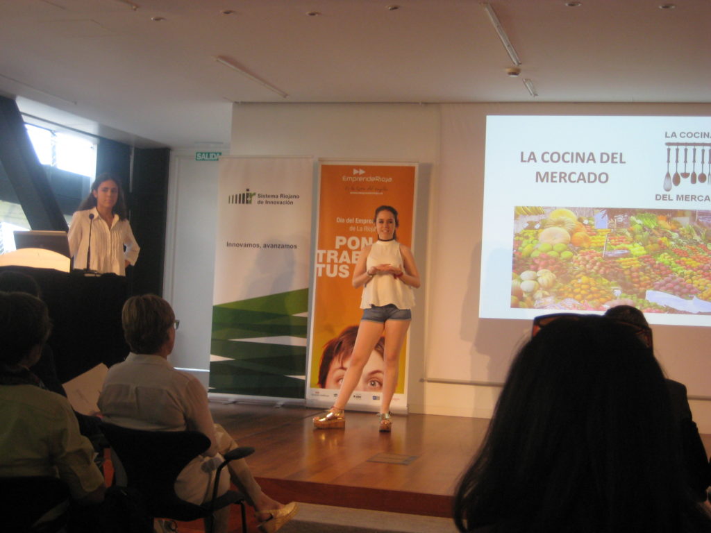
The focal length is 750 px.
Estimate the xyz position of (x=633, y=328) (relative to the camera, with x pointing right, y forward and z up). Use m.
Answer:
(0.40, 1.09, -0.09)

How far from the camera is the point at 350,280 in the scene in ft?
23.4

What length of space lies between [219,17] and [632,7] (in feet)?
9.09

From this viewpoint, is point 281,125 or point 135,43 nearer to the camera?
point 135,43

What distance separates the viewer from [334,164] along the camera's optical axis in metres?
7.18

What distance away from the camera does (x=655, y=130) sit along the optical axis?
6.87 metres

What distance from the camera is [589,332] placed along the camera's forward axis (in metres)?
1.03

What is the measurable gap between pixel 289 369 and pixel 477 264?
6.72ft

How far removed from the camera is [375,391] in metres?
6.92

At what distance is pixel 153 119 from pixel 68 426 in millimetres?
6863

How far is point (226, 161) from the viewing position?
7449 mm

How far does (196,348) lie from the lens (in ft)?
33.6

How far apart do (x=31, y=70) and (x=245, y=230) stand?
243 centimetres

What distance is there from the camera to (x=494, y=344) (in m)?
7.05

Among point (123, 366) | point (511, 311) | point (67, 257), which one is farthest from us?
point (511, 311)

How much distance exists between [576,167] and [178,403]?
5182 millimetres

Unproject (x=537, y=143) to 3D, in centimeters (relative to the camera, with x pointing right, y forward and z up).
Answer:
(170, 704, 116)

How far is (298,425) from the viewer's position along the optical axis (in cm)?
615

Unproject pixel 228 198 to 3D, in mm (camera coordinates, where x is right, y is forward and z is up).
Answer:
(-1254, 7426, 677)

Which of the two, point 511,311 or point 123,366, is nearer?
point 123,366

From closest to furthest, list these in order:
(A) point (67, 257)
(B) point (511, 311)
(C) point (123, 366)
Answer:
(C) point (123, 366), (A) point (67, 257), (B) point (511, 311)

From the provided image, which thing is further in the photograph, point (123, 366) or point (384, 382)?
point (384, 382)

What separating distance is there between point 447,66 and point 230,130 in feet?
10.9
